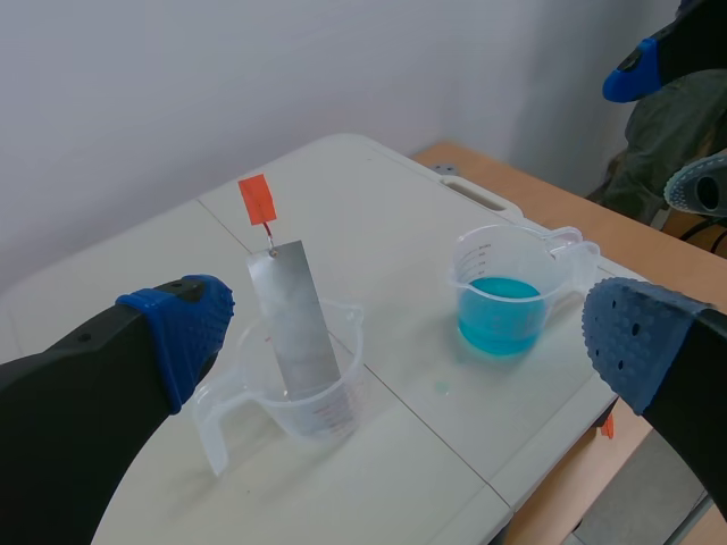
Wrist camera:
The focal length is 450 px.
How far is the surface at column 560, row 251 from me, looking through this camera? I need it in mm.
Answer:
381
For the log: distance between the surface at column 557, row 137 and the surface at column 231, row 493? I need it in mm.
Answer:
1563
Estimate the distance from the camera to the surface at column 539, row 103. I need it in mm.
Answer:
1346
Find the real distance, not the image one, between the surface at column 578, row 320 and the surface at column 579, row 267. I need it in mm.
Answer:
50
